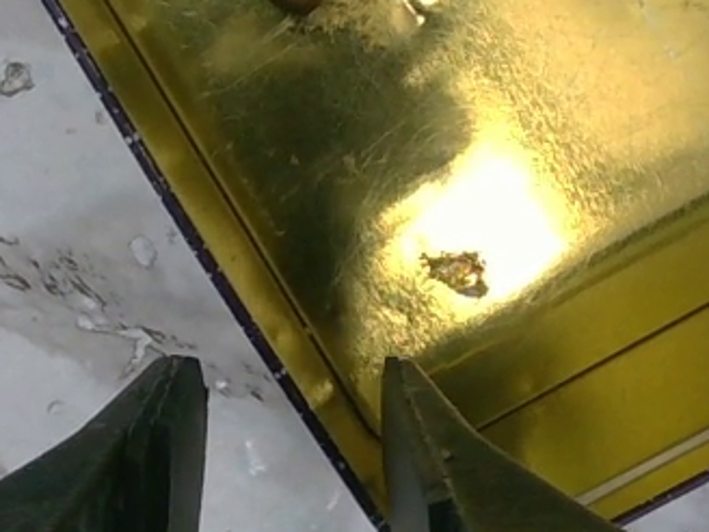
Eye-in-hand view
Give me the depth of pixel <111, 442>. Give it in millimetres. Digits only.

103

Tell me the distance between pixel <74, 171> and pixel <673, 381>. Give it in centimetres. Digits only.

12.2

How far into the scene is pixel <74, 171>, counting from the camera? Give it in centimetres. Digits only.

18.2

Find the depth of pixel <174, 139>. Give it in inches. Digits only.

6.9

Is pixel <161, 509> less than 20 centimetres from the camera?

Yep

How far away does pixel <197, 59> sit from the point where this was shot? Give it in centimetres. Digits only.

17.4

